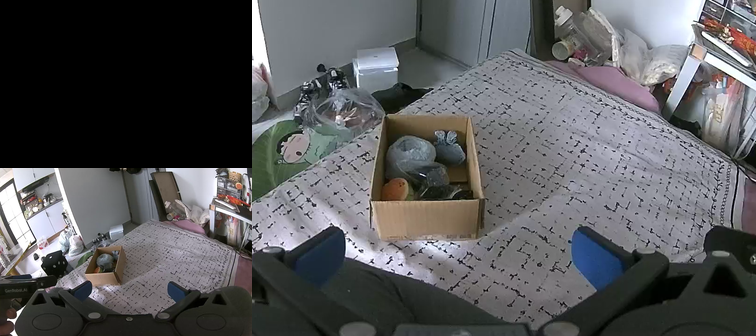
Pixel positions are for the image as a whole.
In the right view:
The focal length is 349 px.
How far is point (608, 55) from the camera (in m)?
1.038
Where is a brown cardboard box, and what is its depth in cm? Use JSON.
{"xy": [425, 221], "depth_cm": 47.9}
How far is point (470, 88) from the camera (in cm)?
83.9
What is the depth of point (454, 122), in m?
0.616
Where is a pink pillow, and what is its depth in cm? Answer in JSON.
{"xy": [617, 81], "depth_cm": 93.4}
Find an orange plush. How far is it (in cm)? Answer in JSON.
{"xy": [396, 189], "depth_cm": 52.5}
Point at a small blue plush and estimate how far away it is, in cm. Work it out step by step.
Position in the image: (448, 147)
Edges: (444, 131), (453, 164)
Span in pixels = √((453 - 444)² + (164 - 131)²) = 34 px
Actual span ≈ 6.2 cm
Distance from the camera = focal length × actual span / span in pixels = 349 × 6.2 / 34 = 63.6 cm
